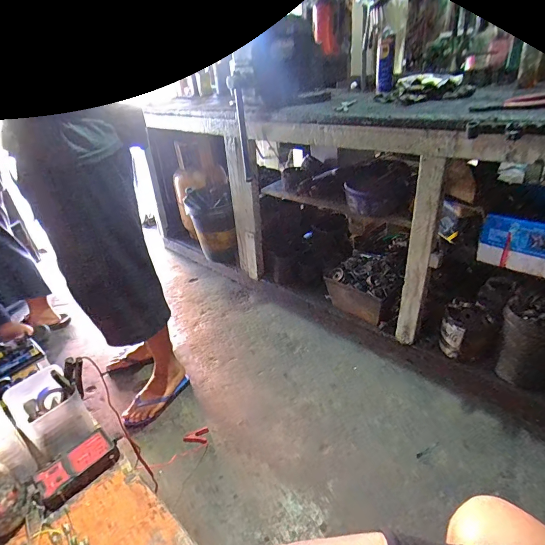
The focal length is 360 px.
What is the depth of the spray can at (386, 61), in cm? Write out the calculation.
Endpoints: (386, 30), (383, 93)
Physical size ≈ 24.4 cm
Size in pixels = √((386 - 383)² + (93 - 30)²) = 63 px
Depth = focal length · physical size / size in pixels = 360 · 24.4 / 63 = 139.4 cm
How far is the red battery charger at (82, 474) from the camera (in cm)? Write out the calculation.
Endpoints: (39, 499), (114, 442)
Physical size ≈ 14.2 cm
Size in pixels = √((114 - 39)² + (499 - 442)²) = 94 px
Depth = focal length · physical size / size in pixels = 360 · 14.2 / 94 = 54.4 cm
